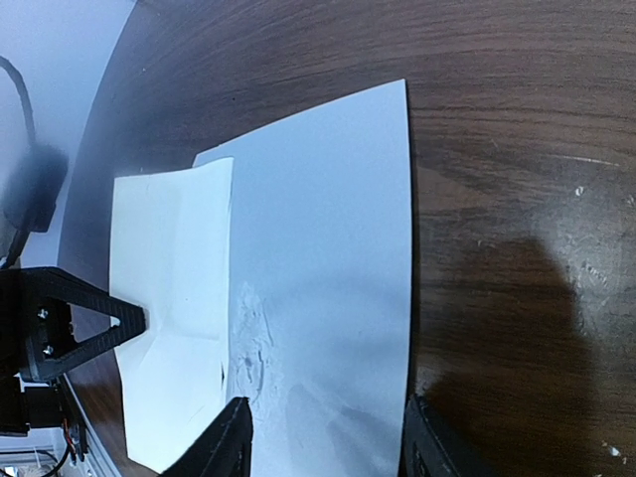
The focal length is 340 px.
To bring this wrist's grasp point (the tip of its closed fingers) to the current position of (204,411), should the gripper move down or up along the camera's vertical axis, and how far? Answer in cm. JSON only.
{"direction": "down", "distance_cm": 3.6}

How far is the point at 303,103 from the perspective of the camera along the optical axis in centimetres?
14.3

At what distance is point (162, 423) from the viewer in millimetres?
168

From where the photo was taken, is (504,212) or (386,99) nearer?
(504,212)

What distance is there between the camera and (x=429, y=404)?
3.26 inches

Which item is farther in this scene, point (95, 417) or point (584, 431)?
point (95, 417)

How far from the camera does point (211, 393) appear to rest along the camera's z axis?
149 millimetres

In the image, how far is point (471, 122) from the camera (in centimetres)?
9.7

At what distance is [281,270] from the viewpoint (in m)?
0.133

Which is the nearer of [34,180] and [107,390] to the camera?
[34,180]

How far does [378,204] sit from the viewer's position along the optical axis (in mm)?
113

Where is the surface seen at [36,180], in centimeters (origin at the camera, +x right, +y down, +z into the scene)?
(-16.8, -3.3, 14.6)

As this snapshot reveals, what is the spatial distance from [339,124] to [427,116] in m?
0.036

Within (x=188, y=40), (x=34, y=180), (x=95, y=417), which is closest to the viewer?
(x=34, y=180)

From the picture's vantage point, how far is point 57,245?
1.533 ft

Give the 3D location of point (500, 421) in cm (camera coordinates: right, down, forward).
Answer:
(5.1, 5.3, 7.8)

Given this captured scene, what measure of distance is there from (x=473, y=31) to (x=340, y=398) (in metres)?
0.141

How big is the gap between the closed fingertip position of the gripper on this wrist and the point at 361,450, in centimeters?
2.4

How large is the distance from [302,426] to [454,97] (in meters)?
0.131

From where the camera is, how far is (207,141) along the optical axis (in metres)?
0.187

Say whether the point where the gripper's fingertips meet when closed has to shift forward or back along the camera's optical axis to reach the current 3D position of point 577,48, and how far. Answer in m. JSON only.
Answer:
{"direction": "back", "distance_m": 0.017}

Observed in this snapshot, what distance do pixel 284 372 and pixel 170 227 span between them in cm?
11.0

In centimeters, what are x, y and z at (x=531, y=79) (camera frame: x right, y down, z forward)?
(6.7, -5.0, 8.5)

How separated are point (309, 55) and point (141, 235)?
13.7 centimetres

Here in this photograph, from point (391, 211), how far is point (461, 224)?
24mm

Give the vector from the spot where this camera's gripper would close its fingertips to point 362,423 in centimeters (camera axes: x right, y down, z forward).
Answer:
(1.2, 0.9, 1.0)

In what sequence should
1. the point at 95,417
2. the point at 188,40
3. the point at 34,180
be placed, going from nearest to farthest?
the point at 34,180
the point at 188,40
the point at 95,417
